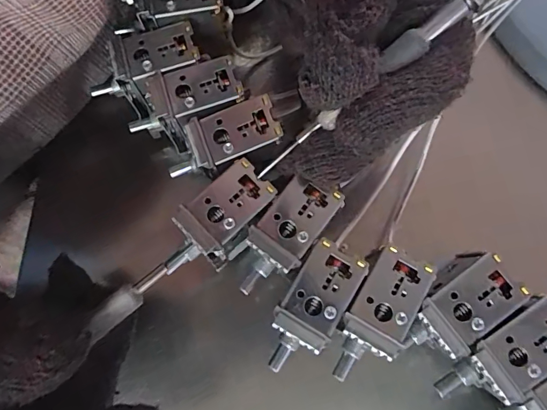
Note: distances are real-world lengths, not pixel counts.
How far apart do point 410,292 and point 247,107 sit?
98mm

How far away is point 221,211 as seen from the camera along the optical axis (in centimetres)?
17.0

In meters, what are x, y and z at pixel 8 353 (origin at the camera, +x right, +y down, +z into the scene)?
(-0.081, 0.046, 0.132)

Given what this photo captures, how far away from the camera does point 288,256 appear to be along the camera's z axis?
6.46 inches

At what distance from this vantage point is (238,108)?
18.1 centimetres

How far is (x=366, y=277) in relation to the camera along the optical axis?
16.2cm

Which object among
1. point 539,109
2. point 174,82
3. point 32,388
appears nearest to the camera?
point 32,388

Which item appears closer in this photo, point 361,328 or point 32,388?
point 32,388

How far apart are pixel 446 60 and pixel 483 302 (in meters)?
0.088

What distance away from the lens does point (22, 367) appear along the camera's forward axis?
130mm

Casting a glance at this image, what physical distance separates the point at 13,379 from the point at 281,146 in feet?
0.398

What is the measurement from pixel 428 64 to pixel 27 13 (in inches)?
5.42

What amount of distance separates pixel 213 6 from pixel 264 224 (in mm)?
103

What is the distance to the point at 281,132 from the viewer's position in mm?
176

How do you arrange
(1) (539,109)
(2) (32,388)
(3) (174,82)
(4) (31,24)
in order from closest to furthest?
(2) (32,388)
(4) (31,24)
(3) (174,82)
(1) (539,109)

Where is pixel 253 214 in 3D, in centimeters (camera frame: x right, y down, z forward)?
(-0.8, 0.4, 17.0)

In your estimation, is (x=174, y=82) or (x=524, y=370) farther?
(x=174, y=82)

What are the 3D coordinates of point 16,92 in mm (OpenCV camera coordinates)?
(-96, -42, 161)

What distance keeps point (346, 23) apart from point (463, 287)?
103mm

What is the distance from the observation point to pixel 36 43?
0.161 metres

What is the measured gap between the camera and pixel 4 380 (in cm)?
12.9

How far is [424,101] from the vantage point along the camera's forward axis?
144mm

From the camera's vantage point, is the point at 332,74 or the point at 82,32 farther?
the point at 82,32
